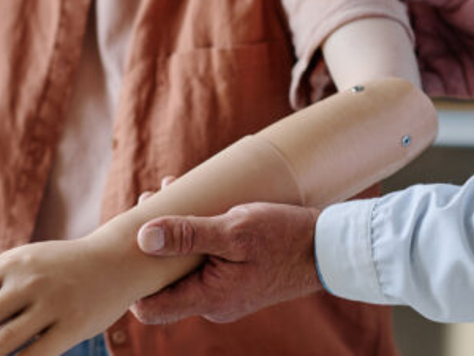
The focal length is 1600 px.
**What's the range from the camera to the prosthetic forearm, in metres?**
1.192

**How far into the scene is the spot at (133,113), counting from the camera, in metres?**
1.290

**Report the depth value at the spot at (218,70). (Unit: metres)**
1.286

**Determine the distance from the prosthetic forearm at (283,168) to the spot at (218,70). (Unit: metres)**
0.133

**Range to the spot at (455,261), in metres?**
1.092

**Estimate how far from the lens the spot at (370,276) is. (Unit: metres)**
1.130

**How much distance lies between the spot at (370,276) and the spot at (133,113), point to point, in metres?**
0.274

